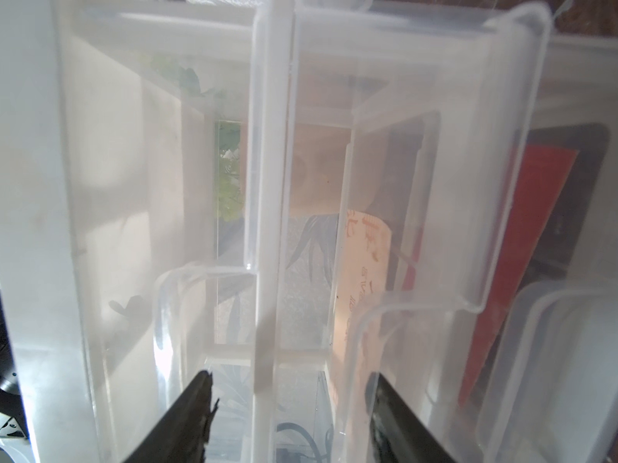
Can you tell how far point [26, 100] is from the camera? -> 6.5 centimeters
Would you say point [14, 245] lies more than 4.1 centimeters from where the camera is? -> yes
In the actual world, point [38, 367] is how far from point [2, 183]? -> 6.2 centimeters
